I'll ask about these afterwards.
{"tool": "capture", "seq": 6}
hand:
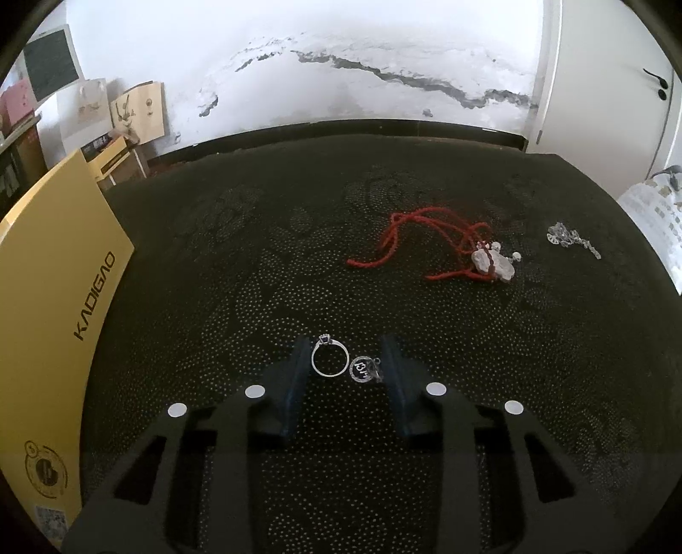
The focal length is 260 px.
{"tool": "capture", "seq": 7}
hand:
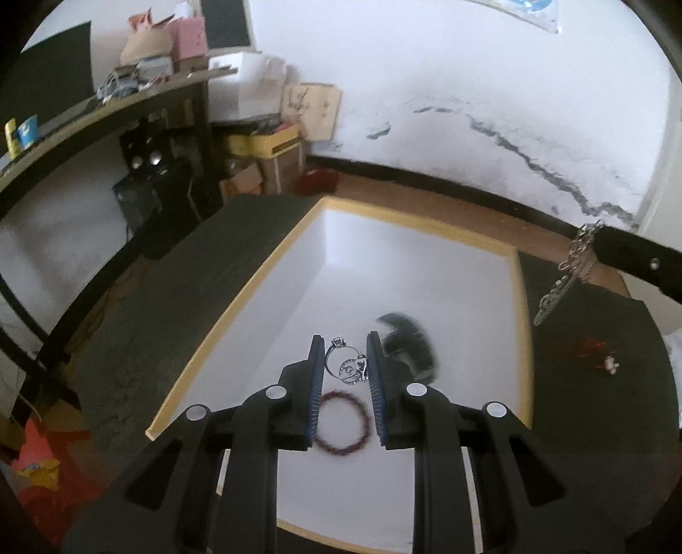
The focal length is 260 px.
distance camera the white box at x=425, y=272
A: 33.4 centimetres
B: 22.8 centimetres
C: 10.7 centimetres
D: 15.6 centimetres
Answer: A
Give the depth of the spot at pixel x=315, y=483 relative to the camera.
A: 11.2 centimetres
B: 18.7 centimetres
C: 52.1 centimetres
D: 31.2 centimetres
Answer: B
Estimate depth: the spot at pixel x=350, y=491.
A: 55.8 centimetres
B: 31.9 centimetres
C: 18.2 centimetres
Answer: C
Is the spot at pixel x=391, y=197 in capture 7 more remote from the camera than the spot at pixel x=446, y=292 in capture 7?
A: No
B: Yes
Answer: B
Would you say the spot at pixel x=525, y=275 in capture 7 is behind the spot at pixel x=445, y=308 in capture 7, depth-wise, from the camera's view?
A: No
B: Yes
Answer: B
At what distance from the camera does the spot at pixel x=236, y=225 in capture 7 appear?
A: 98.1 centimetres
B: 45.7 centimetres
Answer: B
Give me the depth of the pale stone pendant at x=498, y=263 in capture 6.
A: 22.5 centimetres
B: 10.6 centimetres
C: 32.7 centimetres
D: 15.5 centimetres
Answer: D
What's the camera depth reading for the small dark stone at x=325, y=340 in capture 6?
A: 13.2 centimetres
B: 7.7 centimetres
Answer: A
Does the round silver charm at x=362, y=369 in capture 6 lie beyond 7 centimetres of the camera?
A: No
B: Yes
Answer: B
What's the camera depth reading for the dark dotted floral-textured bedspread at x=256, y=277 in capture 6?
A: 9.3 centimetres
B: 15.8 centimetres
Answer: B
